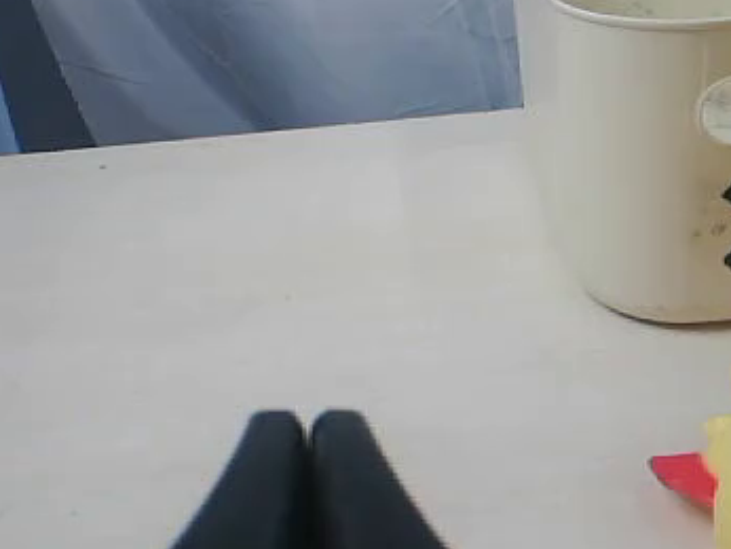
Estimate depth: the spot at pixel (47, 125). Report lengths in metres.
The camera is 1.001 metres from the spot at pixel (47, 125).
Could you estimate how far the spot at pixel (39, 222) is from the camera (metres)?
I'd say 0.611 metres.
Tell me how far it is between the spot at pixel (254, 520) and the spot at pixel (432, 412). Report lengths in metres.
They're about 0.348 metres apart.
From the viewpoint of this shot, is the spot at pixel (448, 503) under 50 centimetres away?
Yes.
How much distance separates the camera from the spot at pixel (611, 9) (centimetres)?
It's roughly 62.5 centimetres from the lens.
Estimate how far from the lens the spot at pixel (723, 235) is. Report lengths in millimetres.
Maybe 443 millimetres.
